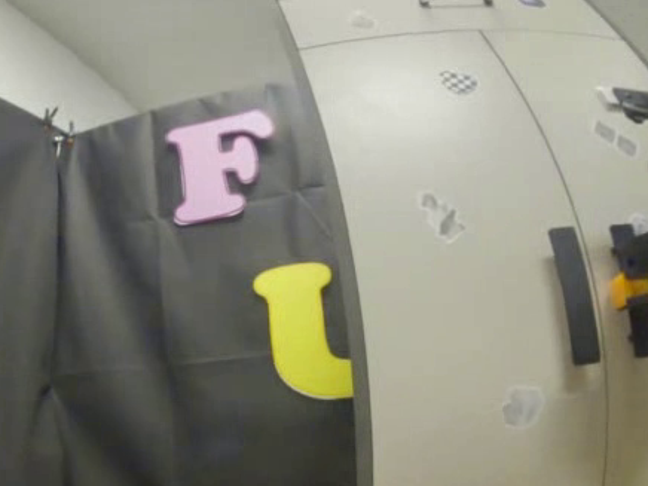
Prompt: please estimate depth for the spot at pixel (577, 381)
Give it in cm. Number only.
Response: 43.0

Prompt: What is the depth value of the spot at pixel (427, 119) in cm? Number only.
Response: 55.3

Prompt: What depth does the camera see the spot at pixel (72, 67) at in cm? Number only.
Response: 217.7

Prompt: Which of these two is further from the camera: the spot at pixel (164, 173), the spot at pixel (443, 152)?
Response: spot at pixel (164, 173)

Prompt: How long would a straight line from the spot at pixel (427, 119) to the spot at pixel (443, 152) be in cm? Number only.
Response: 5.3

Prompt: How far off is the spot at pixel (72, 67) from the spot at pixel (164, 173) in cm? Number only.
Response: 157.8

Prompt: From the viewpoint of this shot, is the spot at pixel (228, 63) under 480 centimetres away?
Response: yes

